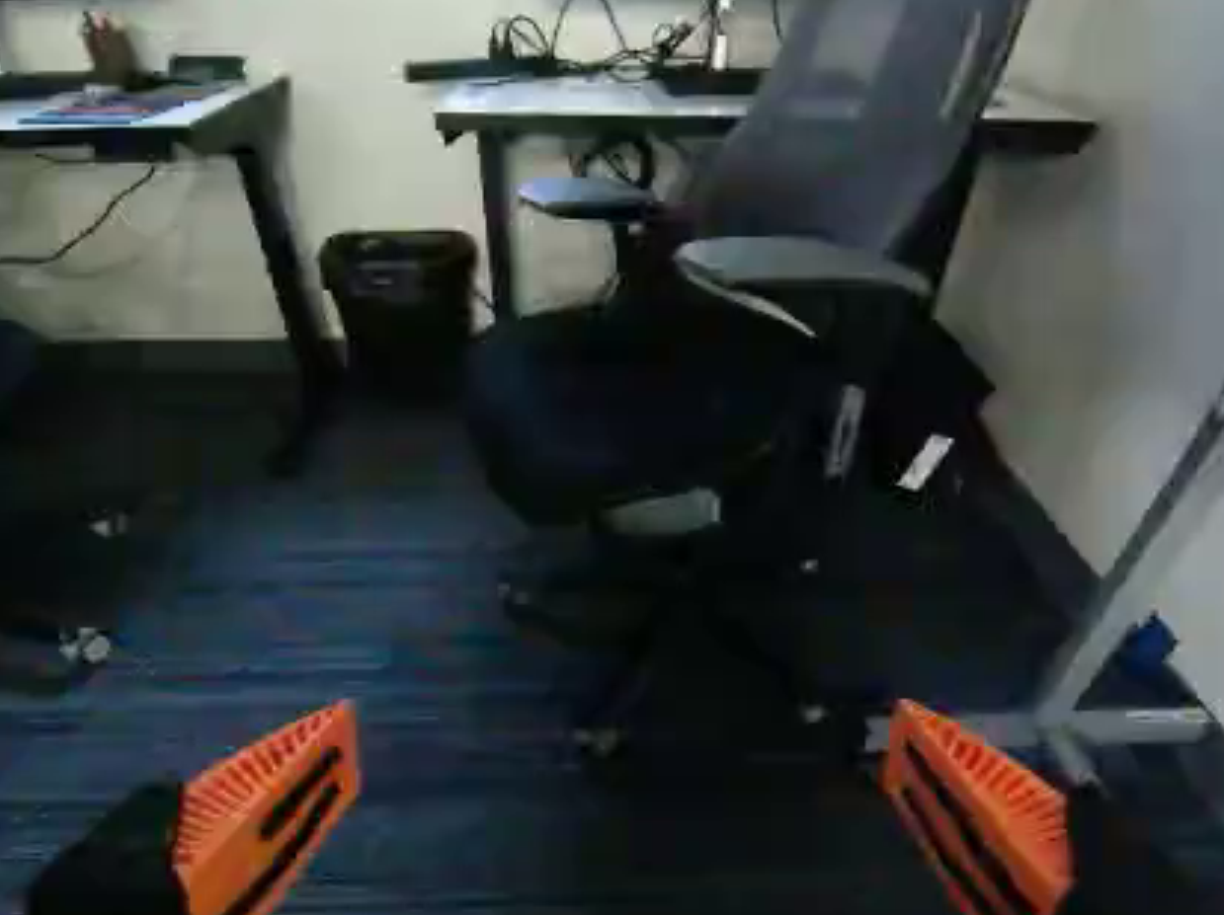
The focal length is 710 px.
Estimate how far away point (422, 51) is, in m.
1.63
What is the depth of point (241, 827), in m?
0.13
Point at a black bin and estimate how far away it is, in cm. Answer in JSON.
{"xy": [401, 306], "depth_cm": 180.3}
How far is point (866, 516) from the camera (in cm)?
162.1
